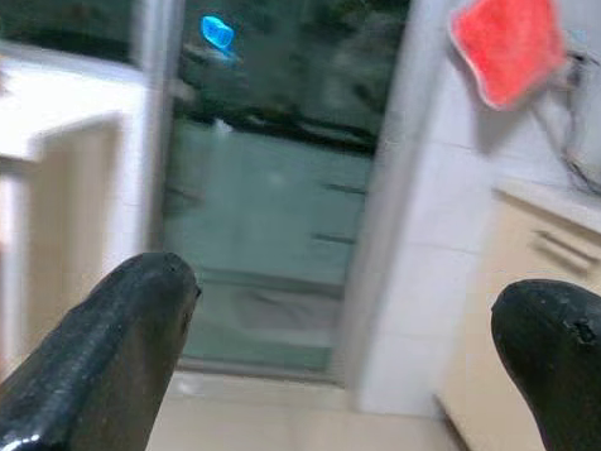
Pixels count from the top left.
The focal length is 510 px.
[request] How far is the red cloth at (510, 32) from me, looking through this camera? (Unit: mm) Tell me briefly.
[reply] The depth of the red cloth at (510, 32) is 1130 mm.
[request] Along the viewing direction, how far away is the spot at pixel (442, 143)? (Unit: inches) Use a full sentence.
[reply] Measured from the camera, the spot at pixel (442, 143) is 49 in away.
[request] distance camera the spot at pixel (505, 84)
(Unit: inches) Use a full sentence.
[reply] The camera sees the spot at pixel (505, 84) at a depth of 45 in.
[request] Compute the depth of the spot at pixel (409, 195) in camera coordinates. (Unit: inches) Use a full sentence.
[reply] In camera coordinates, the spot at pixel (409, 195) has a depth of 50 in.
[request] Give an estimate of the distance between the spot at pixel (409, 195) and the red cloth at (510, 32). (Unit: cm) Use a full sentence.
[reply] The actual distance between the spot at pixel (409, 195) and the red cloth at (510, 32) is close to 42 cm.
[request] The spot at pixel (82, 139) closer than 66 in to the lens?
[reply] yes
